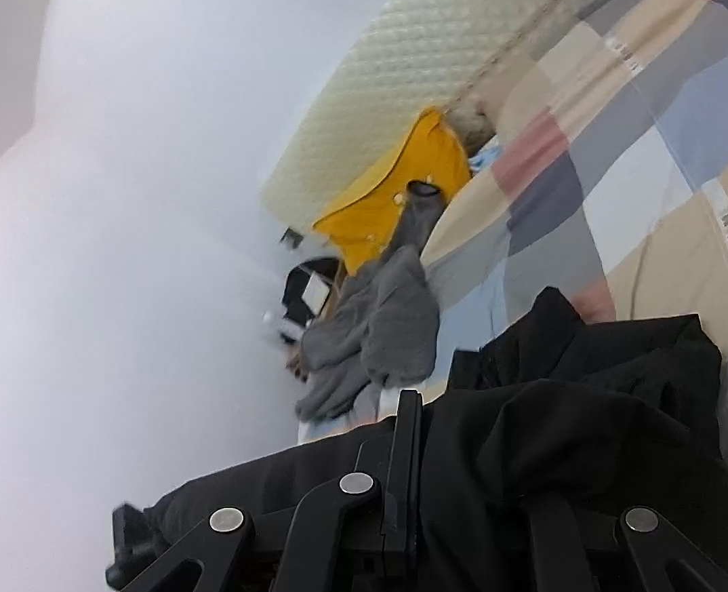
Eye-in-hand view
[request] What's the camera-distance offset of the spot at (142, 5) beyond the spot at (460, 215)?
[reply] 0.238 metres.
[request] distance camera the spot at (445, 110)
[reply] 1.158 metres.
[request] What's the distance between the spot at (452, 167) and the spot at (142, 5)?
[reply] 1.348 metres.
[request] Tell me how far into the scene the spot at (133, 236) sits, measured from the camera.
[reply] 1.773 metres.
